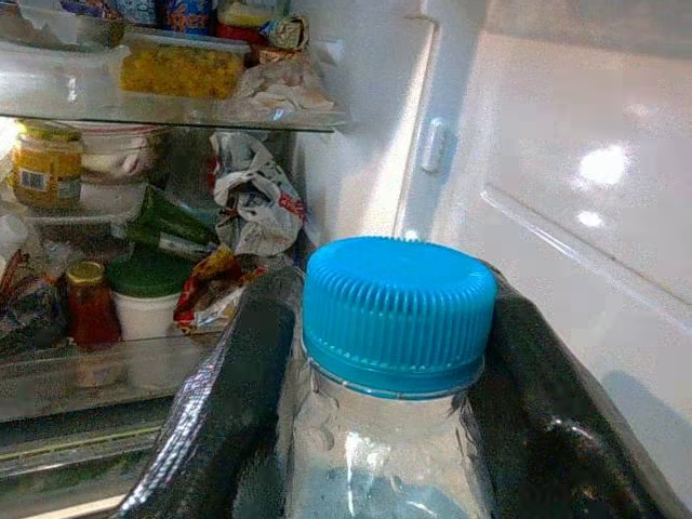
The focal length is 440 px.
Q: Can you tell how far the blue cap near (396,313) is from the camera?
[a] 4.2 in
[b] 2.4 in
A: [b]
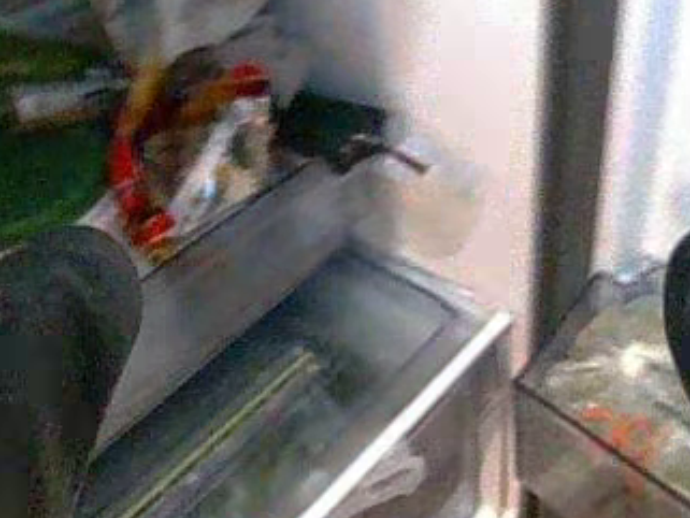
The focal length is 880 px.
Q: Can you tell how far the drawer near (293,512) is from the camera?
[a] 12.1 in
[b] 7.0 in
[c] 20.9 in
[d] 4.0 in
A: [c]
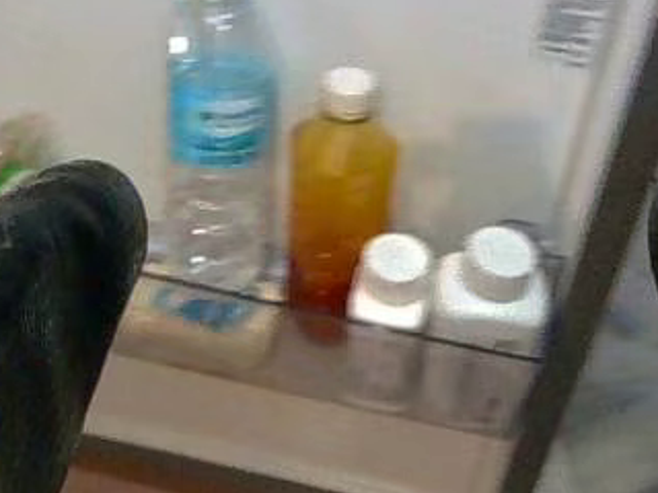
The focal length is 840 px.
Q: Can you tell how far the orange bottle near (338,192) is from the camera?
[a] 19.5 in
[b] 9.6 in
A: [a]
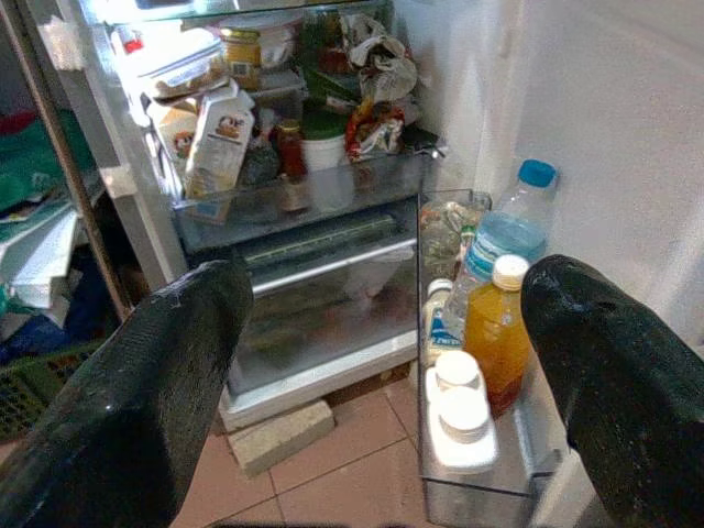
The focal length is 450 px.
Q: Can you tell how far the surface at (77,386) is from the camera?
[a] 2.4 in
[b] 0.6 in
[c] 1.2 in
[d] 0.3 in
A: [a]
